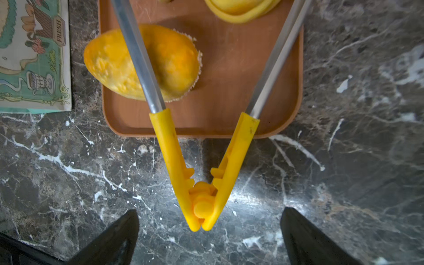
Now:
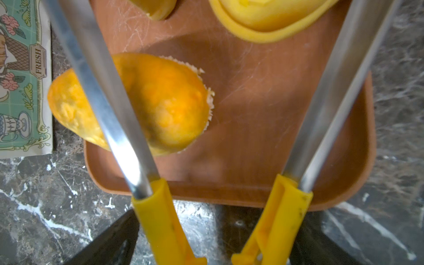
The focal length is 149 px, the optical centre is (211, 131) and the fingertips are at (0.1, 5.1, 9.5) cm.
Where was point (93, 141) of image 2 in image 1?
[115, 90]
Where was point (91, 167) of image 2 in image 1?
[108, 116]
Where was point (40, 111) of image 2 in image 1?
[62, 74]
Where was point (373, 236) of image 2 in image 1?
[302, 158]
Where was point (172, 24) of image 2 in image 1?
[174, 6]
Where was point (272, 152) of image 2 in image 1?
[242, 104]
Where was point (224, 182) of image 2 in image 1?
[209, 126]
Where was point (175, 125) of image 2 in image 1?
[176, 71]
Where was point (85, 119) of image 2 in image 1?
[114, 69]
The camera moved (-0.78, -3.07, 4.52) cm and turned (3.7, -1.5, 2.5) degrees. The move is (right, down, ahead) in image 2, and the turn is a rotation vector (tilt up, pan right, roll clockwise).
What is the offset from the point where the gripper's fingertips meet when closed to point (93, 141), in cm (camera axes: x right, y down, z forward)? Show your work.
Match in image 1: (115, 90)
Lens distortion: small, but non-square pixels can throw off triangulation
Depth by eye ≈ 9.9 cm
Right of the camera = (x − centre x) × depth / focal length = (93 − 211) × 9.9 / 149 = -7.8 cm
Down from the camera = (y − centre y) × depth / focal length = (141 − 131) × 9.9 / 149 = 0.7 cm
Offset = (right, down, depth) − fingertips = (-7.8, 0.7, 9.9) − (0.1, 5.1, 9.5) = (-7.9, -4.4, 0.4) cm
Between the fingers? no
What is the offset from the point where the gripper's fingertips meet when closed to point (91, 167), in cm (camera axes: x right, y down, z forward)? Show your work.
Match in image 1: (108, 116)
Lens distortion: small, but non-square pixels can throw off triangulation
Depth by eye ≈ 14.5 cm
Right of the camera ≈ -11.7 cm
Down from the camera ≈ 3.2 cm
Offset = (right, down, depth) − fingertips = (-11.7, 3.2, 14.5) − (0.1, 5.1, 9.5) = (-11.8, -1.9, 5.0) cm
Between the fingers? no
